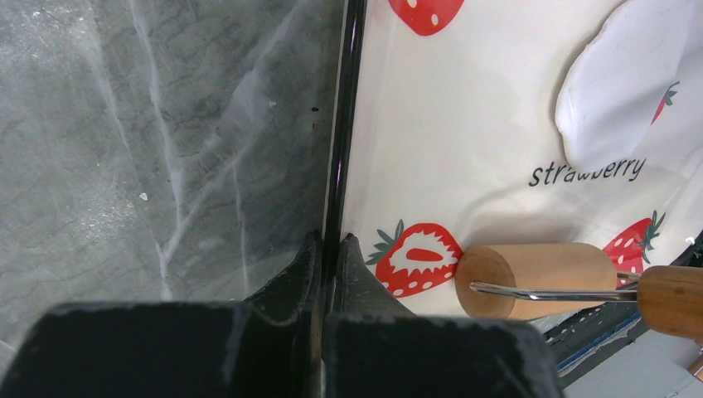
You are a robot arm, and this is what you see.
Report the point-to-point distance between the marble table at (124, 124) and point (137, 355). [inches] Answer: 3.8
Camera-to-point (129, 144) range, in inches? Answer: 4.3
Who is nearer to the camera, the marble table at (124, 124) or point (415, 156)? Answer: marble table at (124, 124)
distance camera point (700, 247)
[inches] Answer: 13.8
Estimate the distance that separates point (484, 178) and point (129, 144). [inches] Answer: 5.9
camera to point (297, 318) distance pls
[inches] Answer: 2.6
Camera distance of point (159, 216), in inches? Answer: 4.8
Who's farther from the camera here, point (484, 178) or point (137, 355)? Answer: point (484, 178)
